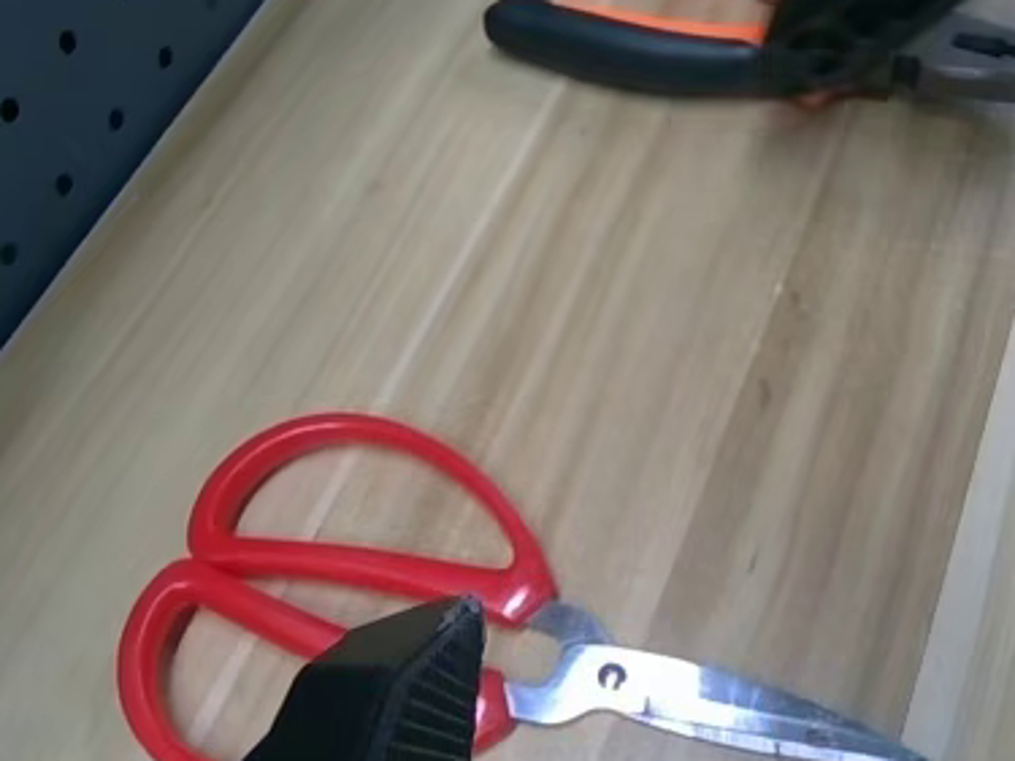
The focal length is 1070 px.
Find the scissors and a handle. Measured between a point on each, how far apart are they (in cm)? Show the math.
Scissors: pixel (705, 702), depth ≈ 22.4 cm
Handle: pixel (512, 591), depth ≈ 22.8 cm
Difference across the image ≈ 4.7 cm
Depth difference = 22.8 - 22.4 = 0.4 cm
Total distance = sqrt(difference across the image^2 + depth difference^2) = sqrt(4.7^2 + 0.4^2) = 4.7 cm
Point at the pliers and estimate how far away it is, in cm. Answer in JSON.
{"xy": [962, 58], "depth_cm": 27.5}
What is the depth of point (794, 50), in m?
0.254
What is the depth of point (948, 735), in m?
0.223
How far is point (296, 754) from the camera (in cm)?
7.4
